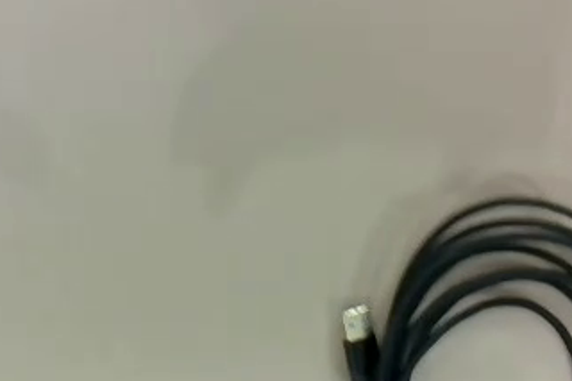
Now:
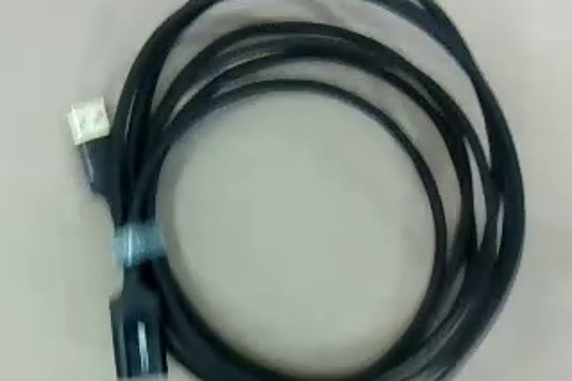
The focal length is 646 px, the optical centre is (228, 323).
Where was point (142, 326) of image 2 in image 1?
moved
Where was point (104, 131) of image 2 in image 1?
moved
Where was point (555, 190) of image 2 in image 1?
out of view
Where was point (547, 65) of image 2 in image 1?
out of view
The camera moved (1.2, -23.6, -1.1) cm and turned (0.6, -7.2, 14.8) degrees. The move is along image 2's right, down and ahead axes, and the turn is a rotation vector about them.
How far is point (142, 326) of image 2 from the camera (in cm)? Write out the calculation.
Same point in image 1: it moved, so can't triangulate
Depth by eye ≈ 21.5 cm
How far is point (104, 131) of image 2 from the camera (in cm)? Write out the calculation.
Same point in image 1: it moved, so can't triangulate
Depth by eye ≈ 21.9 cm
